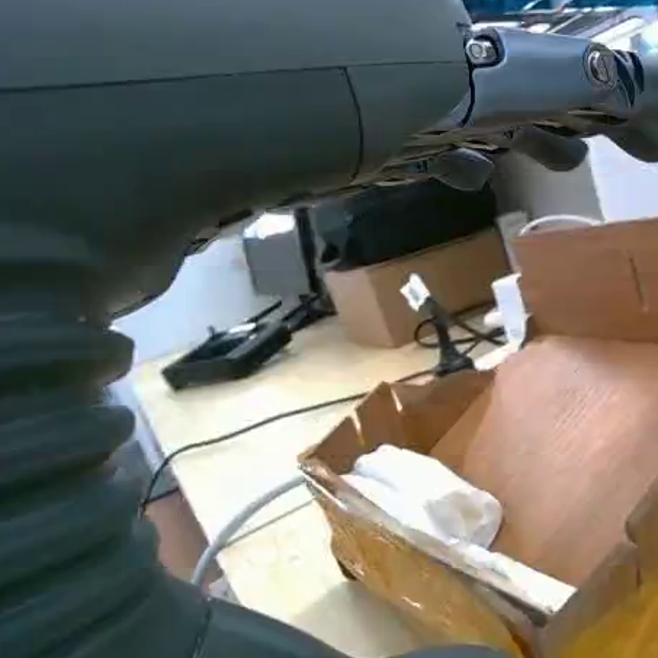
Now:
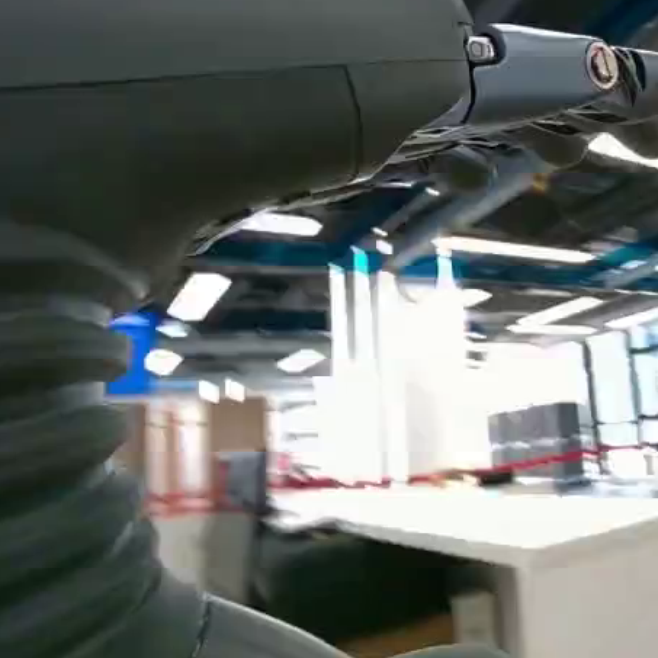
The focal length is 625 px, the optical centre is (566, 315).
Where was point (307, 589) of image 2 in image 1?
[381, 217]
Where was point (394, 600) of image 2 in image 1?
[451, 224]
